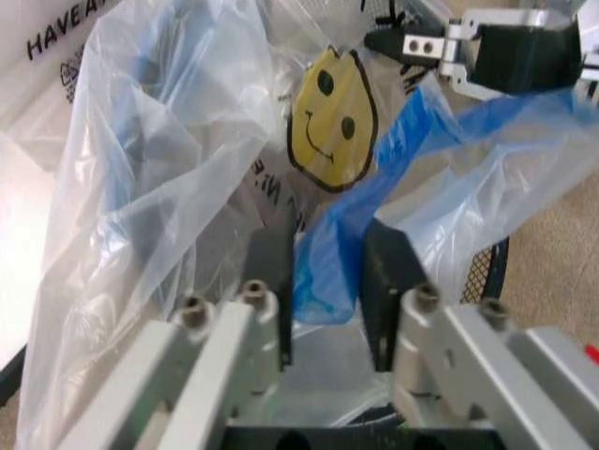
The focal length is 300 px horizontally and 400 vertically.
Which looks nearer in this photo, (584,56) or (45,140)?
(584,56)

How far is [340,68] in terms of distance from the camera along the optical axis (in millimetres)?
242

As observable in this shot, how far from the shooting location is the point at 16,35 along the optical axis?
0.945 ft

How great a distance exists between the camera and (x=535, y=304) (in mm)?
540

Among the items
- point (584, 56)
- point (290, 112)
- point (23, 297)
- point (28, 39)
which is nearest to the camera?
point (584, 56)

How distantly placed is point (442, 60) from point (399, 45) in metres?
0.035

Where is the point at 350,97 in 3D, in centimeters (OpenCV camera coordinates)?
(4.3, -8.0, 25.1)

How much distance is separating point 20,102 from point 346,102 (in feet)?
1.098

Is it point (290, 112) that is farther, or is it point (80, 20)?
point (80, 20)

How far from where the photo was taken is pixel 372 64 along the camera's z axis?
0.246m

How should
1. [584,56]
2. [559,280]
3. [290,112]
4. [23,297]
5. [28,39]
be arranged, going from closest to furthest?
[584,56] < [290,112] < [28,39] < [23,297] < [559,280]

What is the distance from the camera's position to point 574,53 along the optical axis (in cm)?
16.4

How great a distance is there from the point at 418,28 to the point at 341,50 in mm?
57

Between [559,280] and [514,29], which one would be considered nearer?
[514,29]

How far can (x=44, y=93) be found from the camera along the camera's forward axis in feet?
1.073

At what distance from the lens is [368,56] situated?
245 millimetres

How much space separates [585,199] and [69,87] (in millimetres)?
876

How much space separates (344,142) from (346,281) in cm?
16.5

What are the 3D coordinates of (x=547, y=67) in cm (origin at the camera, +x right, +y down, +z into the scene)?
(13.6, -6.5, 16.5)

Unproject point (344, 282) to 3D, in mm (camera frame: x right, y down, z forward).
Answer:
(17, 16, 112)

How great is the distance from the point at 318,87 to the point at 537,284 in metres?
0.549

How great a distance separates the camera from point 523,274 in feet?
1.831

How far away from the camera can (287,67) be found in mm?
231
